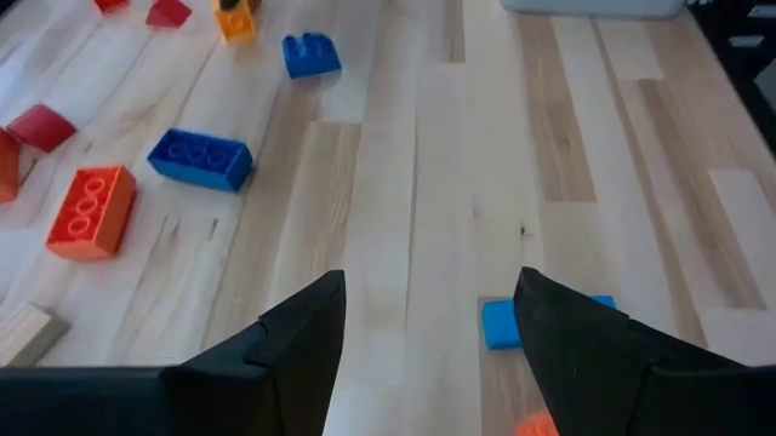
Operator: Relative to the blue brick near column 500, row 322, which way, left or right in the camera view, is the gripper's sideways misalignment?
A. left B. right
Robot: A
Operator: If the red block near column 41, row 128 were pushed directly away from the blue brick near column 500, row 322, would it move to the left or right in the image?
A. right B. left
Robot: B
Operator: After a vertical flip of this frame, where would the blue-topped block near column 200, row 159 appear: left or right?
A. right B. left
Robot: B
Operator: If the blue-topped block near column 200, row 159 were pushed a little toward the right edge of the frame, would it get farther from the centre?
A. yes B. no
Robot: B
